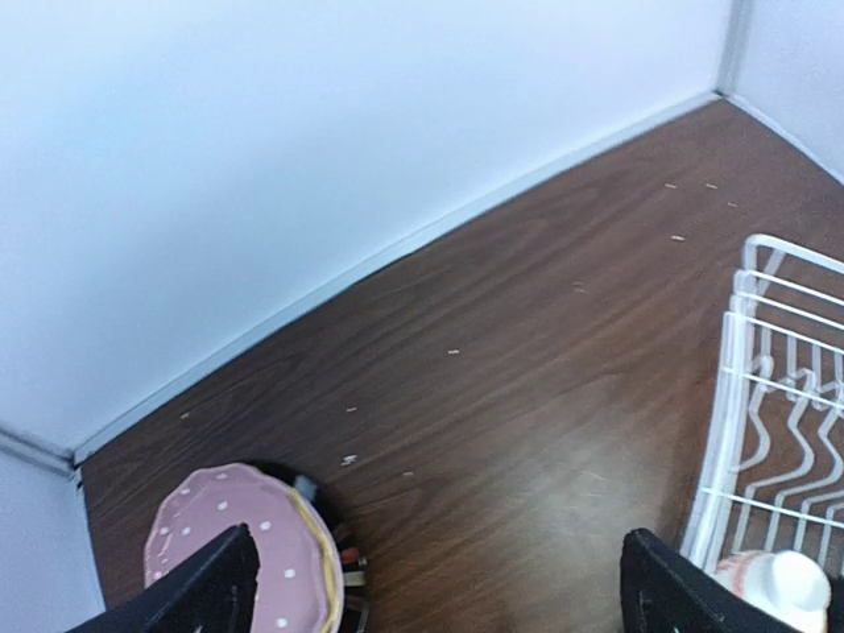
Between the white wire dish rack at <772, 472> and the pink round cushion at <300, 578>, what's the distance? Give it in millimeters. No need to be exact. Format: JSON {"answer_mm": 400}
